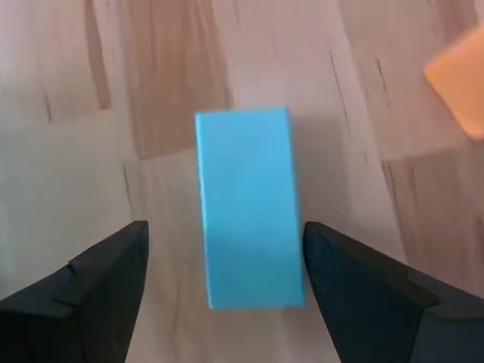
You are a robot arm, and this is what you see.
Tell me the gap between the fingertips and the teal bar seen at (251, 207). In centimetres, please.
1.2

